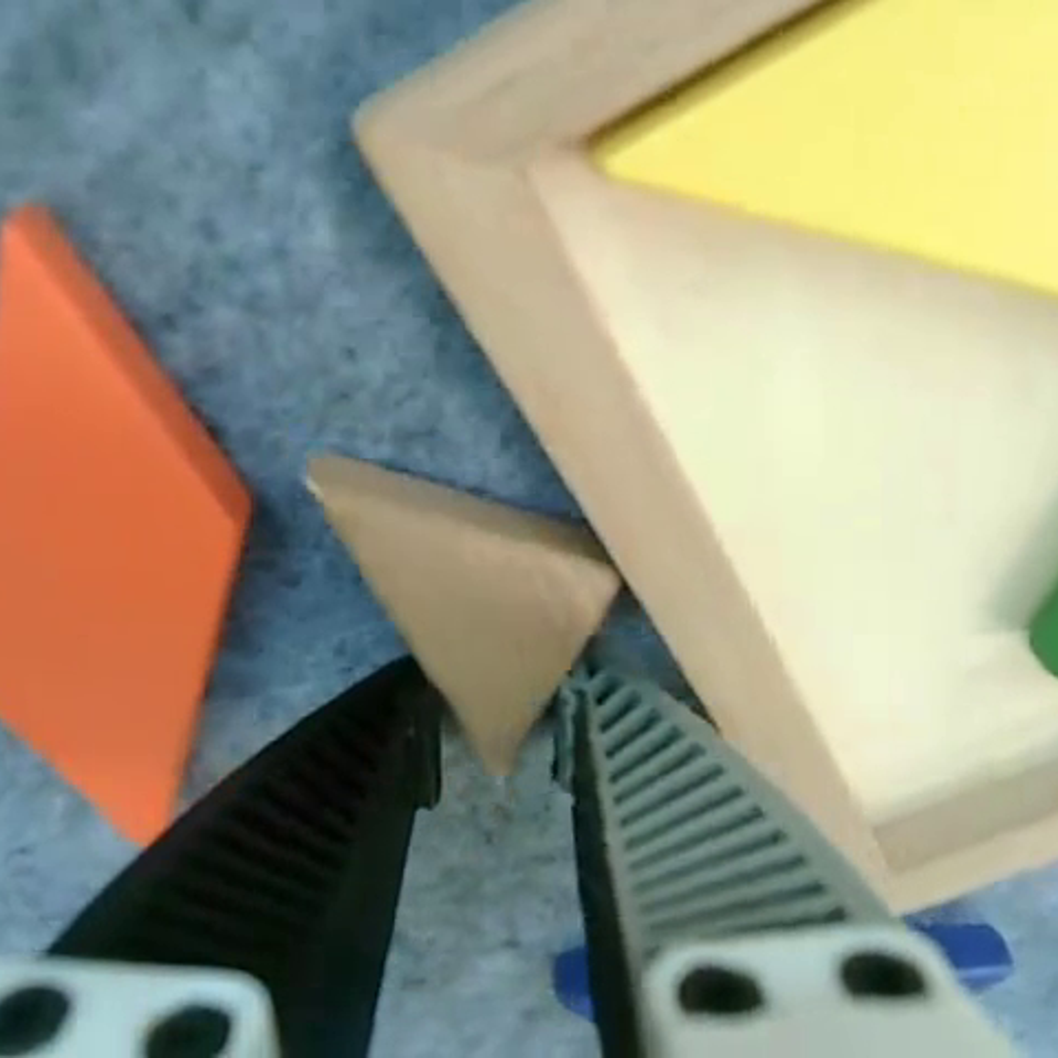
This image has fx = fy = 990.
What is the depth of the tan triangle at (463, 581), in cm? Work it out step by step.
True size ≈ 2.0 cm
Edge pixels: (398, 624), (557, 521)
Apparent size = √((557 - 398)² + (624 - 521)²) = 189 px
Depth = focal length · true size / apparent size = 990 · 2.0 / 189 = 10.5 cm
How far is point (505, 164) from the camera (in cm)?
7.8
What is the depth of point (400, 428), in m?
0.100
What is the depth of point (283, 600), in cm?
11.0
